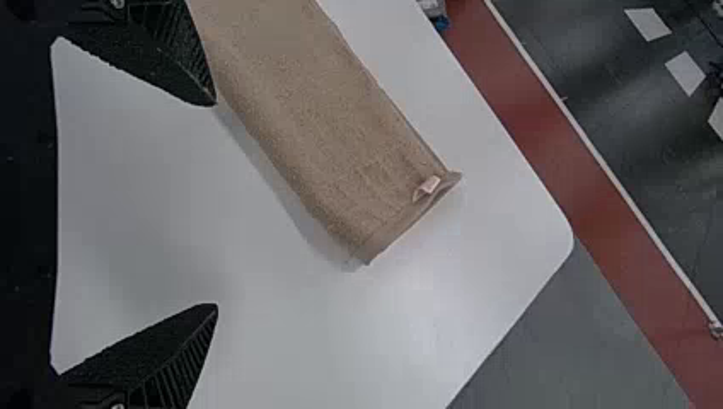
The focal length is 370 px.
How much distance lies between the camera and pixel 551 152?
2.281m

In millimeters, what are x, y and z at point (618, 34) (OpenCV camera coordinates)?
(3008, -2015, 4392)

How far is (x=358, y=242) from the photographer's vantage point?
28.8cm

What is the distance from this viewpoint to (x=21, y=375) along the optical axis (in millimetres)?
93

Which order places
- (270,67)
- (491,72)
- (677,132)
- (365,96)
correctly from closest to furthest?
(270,67) → (365,96) → (491,72) → (677,132)

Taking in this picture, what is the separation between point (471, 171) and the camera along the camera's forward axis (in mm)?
425

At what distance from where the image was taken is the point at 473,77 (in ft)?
7.137

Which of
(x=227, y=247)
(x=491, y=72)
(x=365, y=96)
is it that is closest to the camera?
(x=227, y=247)

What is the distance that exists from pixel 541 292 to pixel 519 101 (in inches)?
49.75

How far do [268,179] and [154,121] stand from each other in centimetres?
8.9

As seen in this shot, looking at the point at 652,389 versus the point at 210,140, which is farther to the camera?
the point at 652,389

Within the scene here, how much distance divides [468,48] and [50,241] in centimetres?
251.3

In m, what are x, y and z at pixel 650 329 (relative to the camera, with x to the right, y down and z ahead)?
(1.558, 0.698, 2.015)

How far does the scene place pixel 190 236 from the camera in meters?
0.243

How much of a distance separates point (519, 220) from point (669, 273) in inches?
106.55

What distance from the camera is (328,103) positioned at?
0.350 meters

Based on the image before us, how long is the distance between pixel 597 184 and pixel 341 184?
261.3 centimetres

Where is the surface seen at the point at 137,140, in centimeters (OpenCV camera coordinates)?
(-15.7, -4.3, 25.1)

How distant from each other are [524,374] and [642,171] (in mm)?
2343

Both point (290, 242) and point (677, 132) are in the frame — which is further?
point (677, 132)

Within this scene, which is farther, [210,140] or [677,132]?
[677,132]

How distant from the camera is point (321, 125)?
0.335 meters

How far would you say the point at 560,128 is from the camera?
2487 mm
